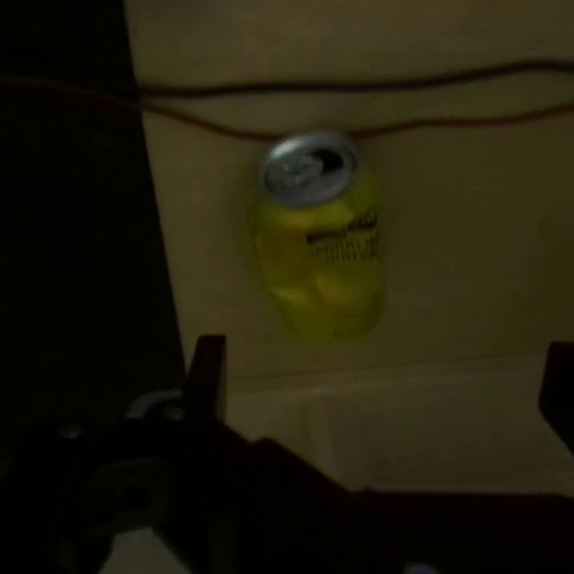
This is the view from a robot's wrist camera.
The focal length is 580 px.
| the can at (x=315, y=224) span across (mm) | 66 |
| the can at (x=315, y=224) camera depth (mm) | 292 |
